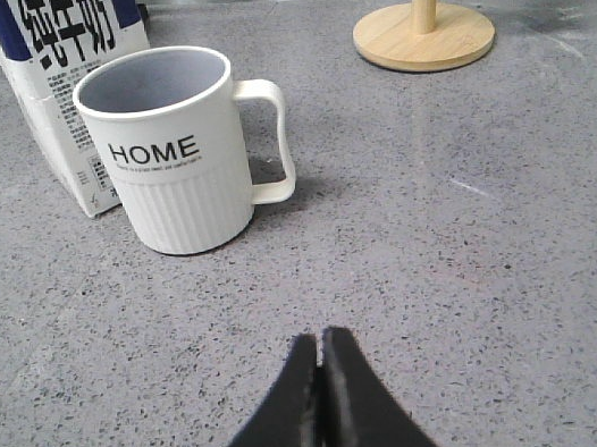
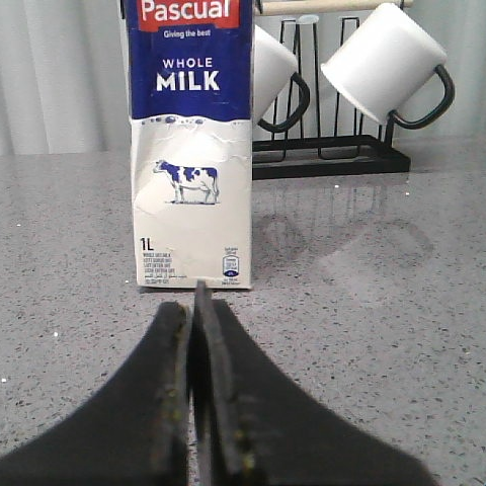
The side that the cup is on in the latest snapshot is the right.
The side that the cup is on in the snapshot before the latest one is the left.
